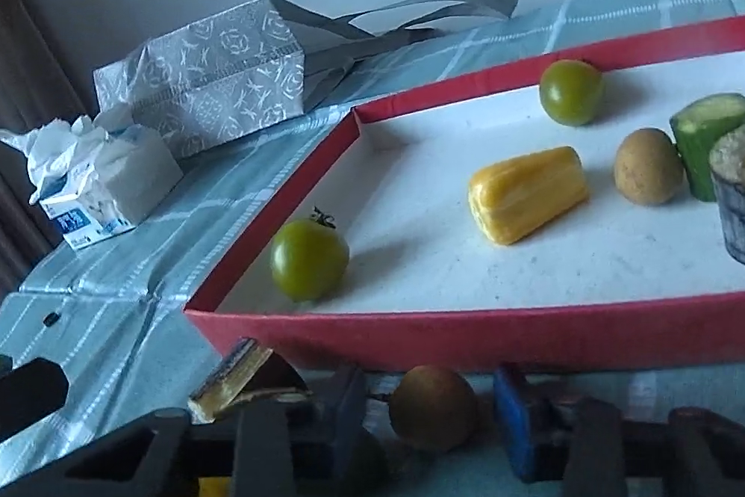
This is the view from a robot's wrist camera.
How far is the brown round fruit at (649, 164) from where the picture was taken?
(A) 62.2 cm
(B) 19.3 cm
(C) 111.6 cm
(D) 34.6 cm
B
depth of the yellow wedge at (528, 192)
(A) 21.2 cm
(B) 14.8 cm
A
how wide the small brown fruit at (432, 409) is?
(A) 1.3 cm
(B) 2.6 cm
B
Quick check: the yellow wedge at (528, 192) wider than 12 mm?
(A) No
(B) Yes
B
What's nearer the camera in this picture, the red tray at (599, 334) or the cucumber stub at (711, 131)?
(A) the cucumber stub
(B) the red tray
B
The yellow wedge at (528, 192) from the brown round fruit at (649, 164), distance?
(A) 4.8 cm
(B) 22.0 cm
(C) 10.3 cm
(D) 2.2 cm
A
